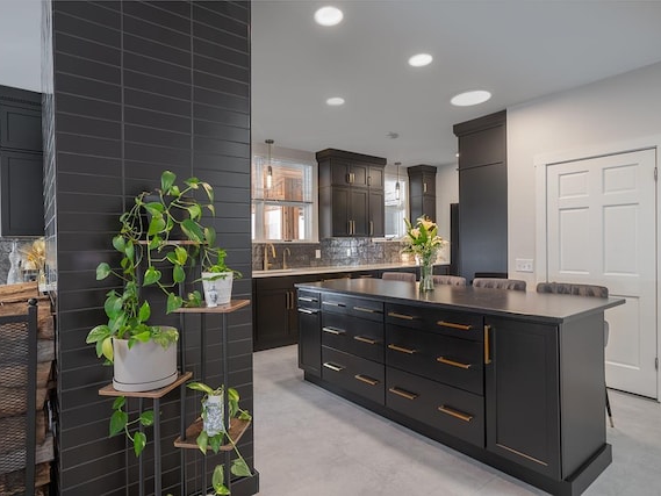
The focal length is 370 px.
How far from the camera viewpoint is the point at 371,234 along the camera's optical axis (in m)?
6.23

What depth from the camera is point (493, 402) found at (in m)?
2.09

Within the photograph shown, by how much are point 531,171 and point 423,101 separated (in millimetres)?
1366

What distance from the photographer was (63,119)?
1388mm

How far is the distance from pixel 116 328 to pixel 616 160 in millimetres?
4068

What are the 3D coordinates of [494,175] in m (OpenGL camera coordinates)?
(1.88, 0.83, -4.29)

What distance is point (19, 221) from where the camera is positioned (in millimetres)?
2943

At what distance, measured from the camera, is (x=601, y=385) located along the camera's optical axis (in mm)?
2185

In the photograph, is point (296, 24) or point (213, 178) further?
point (296, 24)

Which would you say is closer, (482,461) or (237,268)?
(237,268)

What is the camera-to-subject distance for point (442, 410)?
2.32m

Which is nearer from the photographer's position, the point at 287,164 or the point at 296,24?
the point at 296,24

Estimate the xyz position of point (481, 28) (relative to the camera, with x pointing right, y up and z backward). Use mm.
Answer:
(1039, 1516, -2570)

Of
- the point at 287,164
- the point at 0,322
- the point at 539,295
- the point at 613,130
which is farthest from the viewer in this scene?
the point at 287,164

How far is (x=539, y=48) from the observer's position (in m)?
2.86

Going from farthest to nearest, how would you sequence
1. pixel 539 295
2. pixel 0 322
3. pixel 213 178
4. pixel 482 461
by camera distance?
1. pixel 539 295
2. pixel 482 461
3. pixel 213 178
4. pixel 0 322

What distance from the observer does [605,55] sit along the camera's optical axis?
2995 millimetres

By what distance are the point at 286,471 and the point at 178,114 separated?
1992 mm

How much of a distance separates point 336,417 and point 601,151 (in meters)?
3.33

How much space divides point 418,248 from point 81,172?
7.68ft

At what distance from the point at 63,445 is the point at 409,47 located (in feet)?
10.2

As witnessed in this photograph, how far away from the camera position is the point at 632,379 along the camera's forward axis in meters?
3.28

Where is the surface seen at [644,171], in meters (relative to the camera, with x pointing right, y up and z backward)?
(2.67, 0.65, -3.22)
